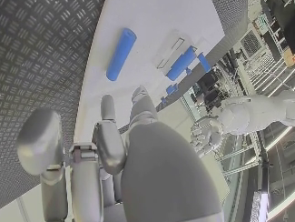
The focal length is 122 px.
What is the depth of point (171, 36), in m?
0.15
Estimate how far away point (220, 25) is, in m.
0.21
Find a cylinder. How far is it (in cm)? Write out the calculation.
Pixel: (122, 54)
Endpoints: (108, 77), (131, 30)
Apparent span = sqrt((131 - 108)^2 + (77 - 30)^2) = 52 px
True span: about 5.1 cm
Depth = focal length * true span / apparent span = 122 * 5.1 / 52 = 12.0 cm
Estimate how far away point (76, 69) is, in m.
0.12
